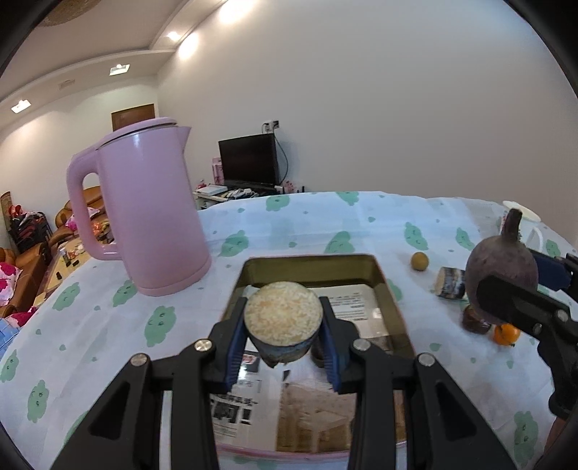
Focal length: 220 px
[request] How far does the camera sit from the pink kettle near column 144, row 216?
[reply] 22.8 cm.
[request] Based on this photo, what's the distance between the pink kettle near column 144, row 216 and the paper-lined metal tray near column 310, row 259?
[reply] 20.8 cm.
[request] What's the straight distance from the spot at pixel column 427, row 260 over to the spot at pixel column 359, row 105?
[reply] 130.3 cm.
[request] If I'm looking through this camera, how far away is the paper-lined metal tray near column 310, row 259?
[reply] 25.5 cm.
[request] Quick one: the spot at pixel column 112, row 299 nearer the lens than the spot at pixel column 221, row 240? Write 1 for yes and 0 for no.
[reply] 1
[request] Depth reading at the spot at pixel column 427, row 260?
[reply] 26.6 cm.
